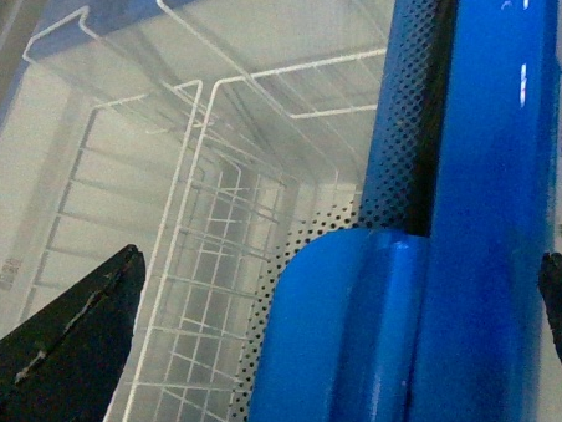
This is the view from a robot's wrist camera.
The TCP must translate sideways to align with the handle @ (x=322, y=304), by 2 millimeters left.
Ignoring sideways offset, the handle @ (x=322, y=304) is ahead of the fingertips along the approach axis by 14 millimeters.
The gripper's vertical error to the handle @ (x=322, y=304), expressed in its own frame, is 25 millimeters down.
